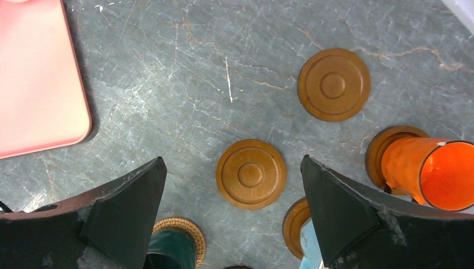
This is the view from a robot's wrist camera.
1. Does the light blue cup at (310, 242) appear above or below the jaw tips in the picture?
below
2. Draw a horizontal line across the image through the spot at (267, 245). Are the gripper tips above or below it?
above
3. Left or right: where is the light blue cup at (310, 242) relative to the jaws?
right
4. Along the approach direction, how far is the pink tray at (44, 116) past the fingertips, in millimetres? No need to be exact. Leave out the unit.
175
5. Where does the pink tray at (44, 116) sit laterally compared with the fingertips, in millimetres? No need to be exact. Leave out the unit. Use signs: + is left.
293
